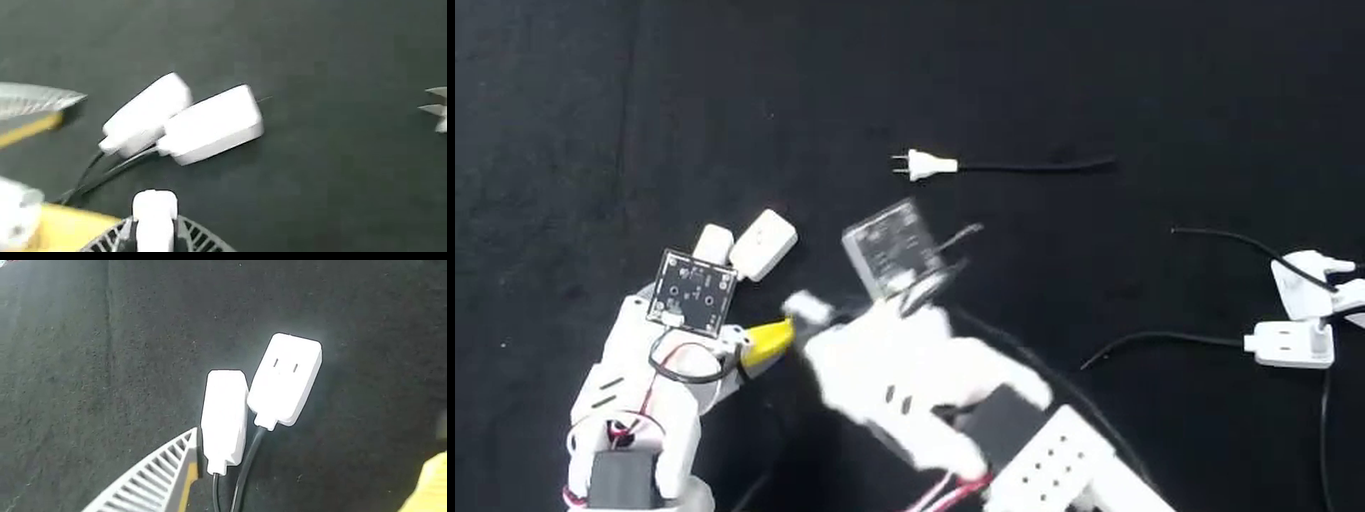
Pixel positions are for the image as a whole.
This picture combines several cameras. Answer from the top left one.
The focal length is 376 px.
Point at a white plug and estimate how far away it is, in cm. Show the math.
Location: (154, 210)
Edge pixels: (135, 237), (174, 237)
Size in pixels = 174 - 135 = 39 px
Actual size ~ 1.2 cm
Distance from the camera = focal length * actual size / size in pixels = 376 * 1.2 / 39 = 11.6 cm
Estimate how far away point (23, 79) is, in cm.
30.3
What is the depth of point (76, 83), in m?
0.286
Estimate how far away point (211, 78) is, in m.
0.256
